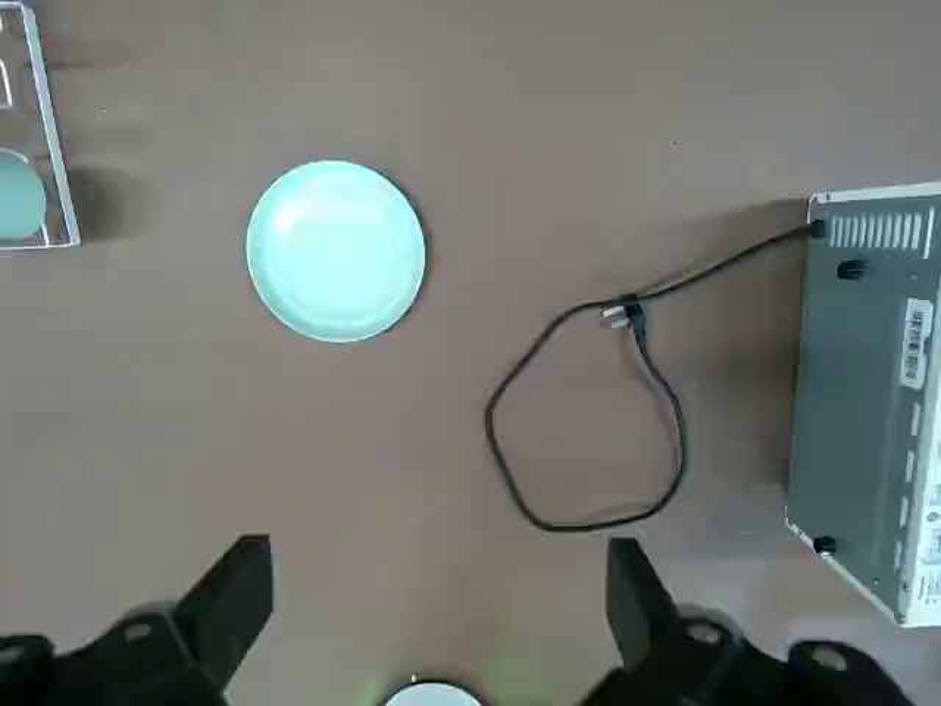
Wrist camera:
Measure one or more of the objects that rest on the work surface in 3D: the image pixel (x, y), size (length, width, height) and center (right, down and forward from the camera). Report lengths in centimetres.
- light turquoise plate: [335, 252]; [18.0, 18.0, 1.6]; [-13.9, -10.3, 60.0] cm

